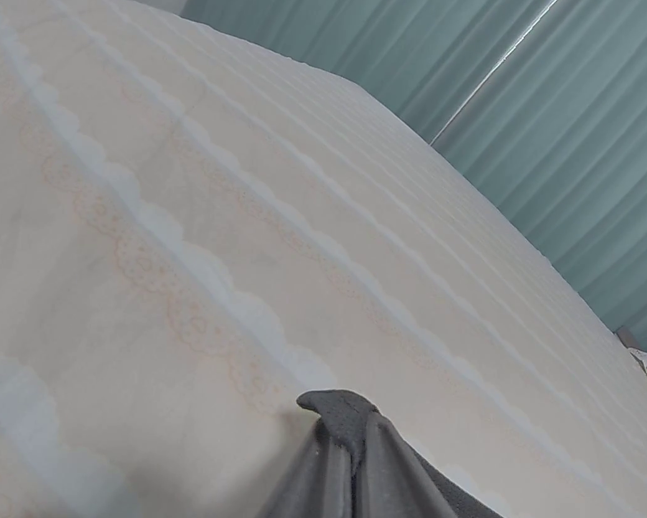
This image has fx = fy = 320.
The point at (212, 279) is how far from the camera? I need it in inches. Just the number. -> 4.9
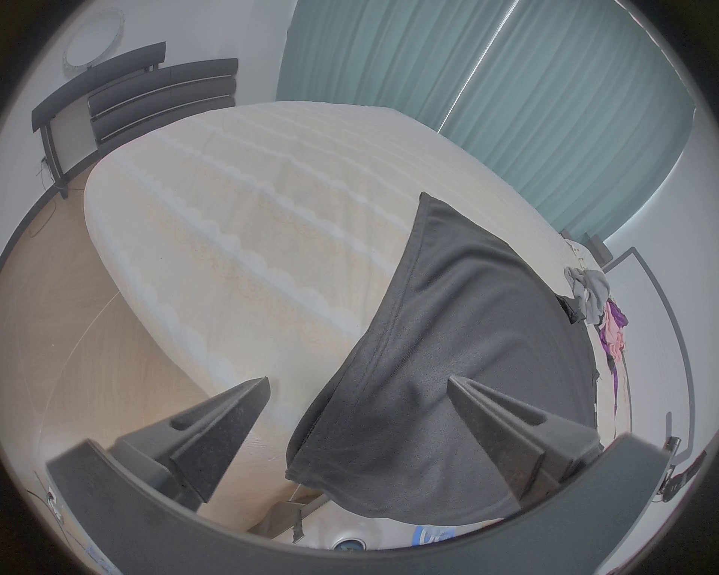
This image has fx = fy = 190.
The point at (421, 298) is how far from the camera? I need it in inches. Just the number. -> 6.8
